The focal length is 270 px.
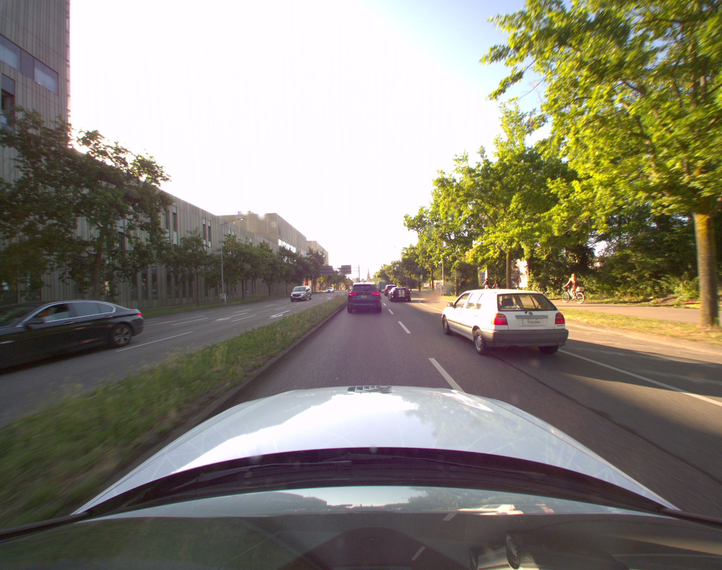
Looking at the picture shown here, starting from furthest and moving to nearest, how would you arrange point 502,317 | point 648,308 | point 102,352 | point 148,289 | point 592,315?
point 148,289
point 648,308
point 592,315
point 102,352
point 502,317

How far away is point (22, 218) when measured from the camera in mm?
14030

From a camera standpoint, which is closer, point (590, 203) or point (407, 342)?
point (407, 342)

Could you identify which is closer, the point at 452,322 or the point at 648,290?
the point at 452,322

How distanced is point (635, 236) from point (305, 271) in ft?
192

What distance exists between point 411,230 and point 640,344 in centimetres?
2385

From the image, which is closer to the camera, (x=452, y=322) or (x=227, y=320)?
(x=452, y=322)

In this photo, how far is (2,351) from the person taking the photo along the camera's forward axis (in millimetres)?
5319

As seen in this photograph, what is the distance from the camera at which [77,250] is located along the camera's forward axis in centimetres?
1489

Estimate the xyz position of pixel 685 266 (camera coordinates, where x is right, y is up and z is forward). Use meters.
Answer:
(15.78, 0.81, 13.36)

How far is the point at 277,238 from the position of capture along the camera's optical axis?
237ft

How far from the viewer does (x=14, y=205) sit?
1405 centimetres

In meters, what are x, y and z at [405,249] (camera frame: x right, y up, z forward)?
(7.04, 5.92, 47.52)

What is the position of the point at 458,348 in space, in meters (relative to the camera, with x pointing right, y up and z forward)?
(2.22, -1.53, 6.46)

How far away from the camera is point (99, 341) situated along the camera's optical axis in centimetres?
720

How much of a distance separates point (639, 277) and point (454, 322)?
14497 millimetres

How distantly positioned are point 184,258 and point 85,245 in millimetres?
10831

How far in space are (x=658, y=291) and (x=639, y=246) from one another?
2.51 m

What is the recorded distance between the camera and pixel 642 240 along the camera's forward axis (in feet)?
47.6

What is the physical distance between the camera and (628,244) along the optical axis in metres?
15.1

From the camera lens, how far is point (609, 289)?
639 inches

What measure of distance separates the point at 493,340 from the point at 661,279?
1604cm

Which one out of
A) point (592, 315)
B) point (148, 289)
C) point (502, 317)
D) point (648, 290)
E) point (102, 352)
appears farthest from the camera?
point (148, 289)
